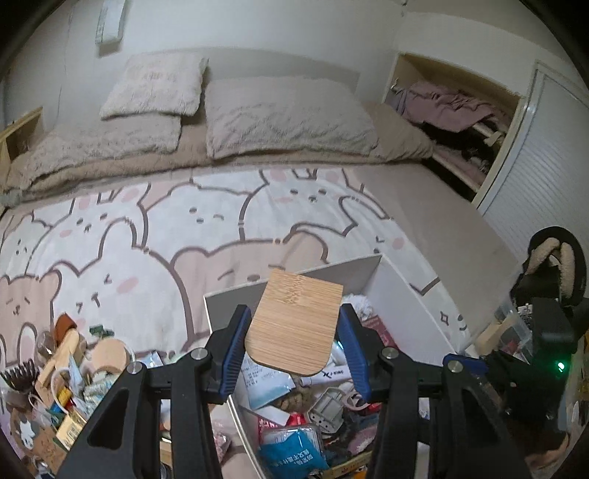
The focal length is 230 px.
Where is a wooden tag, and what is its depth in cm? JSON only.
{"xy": [291, 333], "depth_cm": 10.8}
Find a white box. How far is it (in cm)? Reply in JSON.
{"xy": [373, 276], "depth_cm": 35.5}
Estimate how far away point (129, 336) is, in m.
0.271
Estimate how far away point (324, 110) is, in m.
0.734
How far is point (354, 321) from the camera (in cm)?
10.0
